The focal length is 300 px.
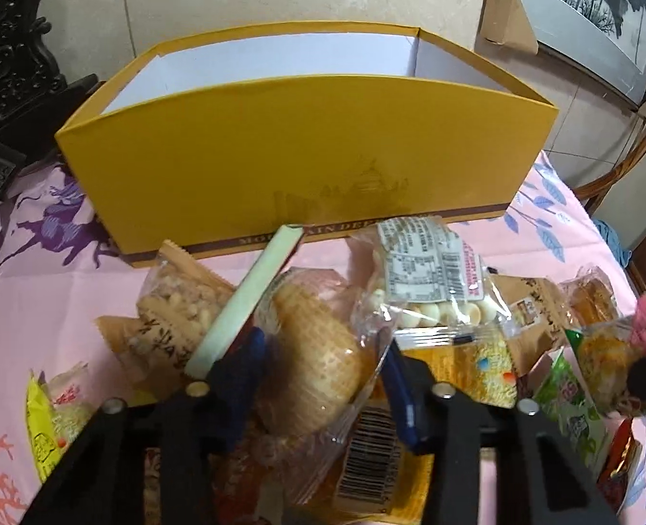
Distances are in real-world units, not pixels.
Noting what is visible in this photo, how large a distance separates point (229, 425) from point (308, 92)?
13.2 centimetres

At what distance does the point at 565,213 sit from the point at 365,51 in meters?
0.304

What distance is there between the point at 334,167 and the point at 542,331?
6.21 inches

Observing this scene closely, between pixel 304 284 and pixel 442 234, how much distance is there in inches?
3.37

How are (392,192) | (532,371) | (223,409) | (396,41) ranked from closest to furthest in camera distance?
(223,409) < (532,371) < (392,192) < (396,41)

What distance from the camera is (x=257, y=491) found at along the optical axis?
0.103 meters

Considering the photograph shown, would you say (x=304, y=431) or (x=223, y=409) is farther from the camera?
(x=304, y=431)

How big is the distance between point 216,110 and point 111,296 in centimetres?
15.3

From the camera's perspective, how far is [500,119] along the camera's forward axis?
0.480 feet

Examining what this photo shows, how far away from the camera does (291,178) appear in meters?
0.158

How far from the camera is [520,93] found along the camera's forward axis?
173 millimetres

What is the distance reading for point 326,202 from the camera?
179mm

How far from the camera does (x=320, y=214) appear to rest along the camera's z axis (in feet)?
0.614

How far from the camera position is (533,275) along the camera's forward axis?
0.200 meters

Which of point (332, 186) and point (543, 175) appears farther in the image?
point (543, 175)

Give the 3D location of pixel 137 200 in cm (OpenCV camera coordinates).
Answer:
(-10.7, -3.5, 14.4)

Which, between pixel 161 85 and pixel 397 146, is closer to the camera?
pixel 397 146

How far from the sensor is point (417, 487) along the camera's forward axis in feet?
0.297

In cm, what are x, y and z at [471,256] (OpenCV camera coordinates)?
(8.3, -0.3, 15.0)

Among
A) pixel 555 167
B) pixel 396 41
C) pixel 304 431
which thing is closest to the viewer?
pixel 304 431

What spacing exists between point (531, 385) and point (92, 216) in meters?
0.374

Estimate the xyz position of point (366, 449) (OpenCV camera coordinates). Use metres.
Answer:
(0.018, 0.075, 0.100)

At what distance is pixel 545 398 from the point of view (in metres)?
0.124
